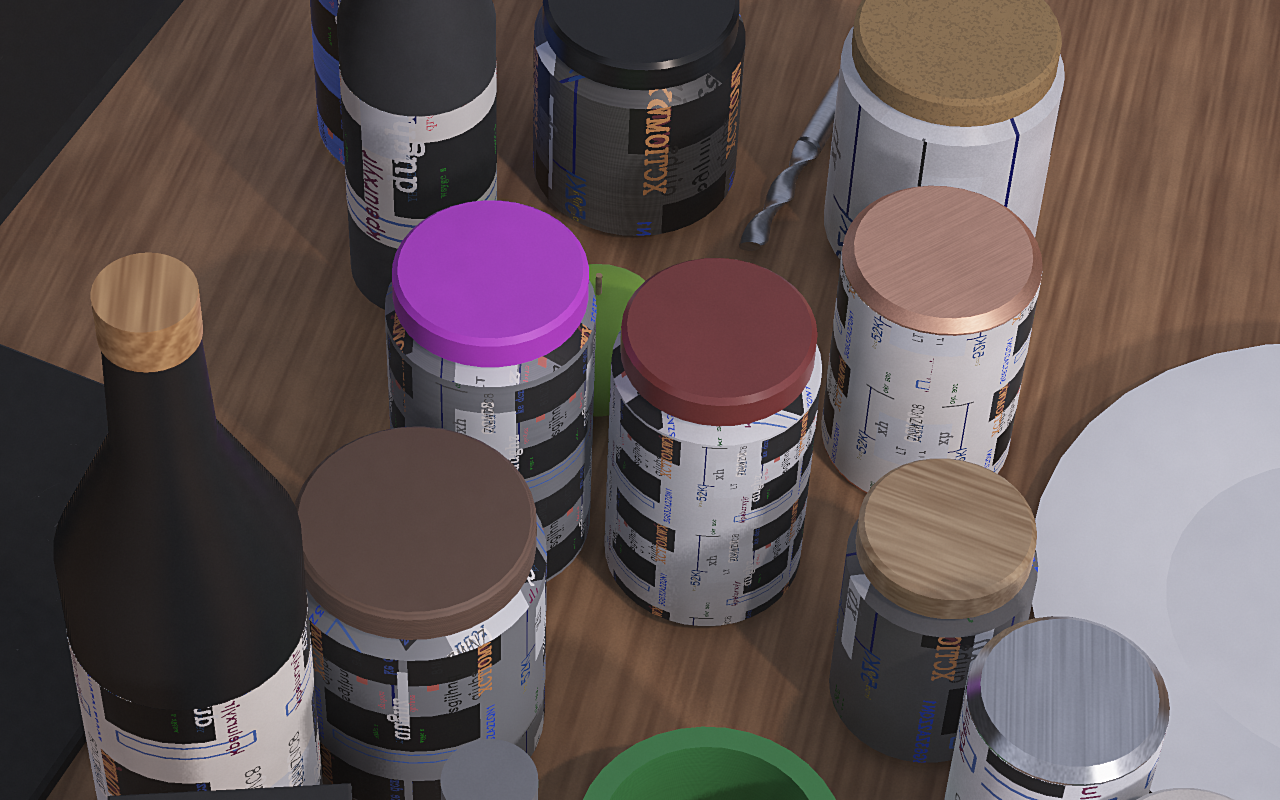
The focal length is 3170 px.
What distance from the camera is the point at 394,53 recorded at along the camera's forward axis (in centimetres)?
117.3

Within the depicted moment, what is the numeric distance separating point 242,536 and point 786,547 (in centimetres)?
28.1

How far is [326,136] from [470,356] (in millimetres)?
271

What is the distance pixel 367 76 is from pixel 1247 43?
0.430 m

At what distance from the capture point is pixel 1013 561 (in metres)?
1.083

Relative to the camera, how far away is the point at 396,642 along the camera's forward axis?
3.451 feet

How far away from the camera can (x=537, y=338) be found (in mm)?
1086

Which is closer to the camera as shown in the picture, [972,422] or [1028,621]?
[1028,621]

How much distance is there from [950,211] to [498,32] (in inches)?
11.46

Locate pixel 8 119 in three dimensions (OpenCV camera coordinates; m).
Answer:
(-0.219, -0.097, 1.099)

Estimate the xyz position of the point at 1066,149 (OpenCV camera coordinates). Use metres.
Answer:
(0.182, -0.107, 1.355)

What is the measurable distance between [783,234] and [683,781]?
0.293 m

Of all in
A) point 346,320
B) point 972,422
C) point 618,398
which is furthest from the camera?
point 346,320

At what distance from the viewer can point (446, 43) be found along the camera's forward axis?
1174mm

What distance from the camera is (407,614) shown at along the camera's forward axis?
1041 mm

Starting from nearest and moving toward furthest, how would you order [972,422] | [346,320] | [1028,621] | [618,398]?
[1028,621]
[618,398]
[972,422]
[346,320]

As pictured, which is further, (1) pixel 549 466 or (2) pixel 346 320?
(2) pixel 346 320

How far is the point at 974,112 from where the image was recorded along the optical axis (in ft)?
3.972

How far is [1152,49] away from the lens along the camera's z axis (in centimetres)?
139.6

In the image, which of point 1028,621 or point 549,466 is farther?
point 549,466

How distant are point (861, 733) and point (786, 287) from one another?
165 mm

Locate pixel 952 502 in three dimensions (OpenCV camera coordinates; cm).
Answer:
(10.8, 3.6, 109.8)

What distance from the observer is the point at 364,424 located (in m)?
1.246
